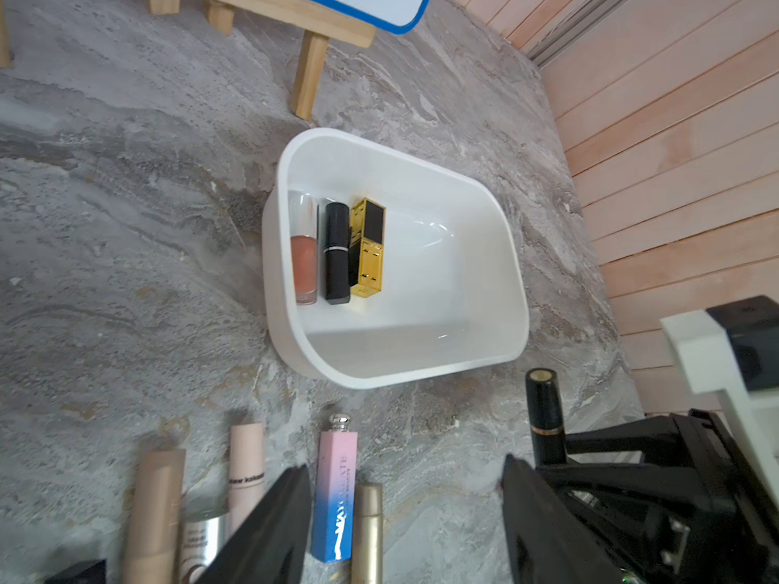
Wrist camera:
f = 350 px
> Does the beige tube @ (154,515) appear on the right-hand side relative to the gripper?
no
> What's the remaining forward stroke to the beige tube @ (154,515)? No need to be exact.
Around 4 centimetres forward.
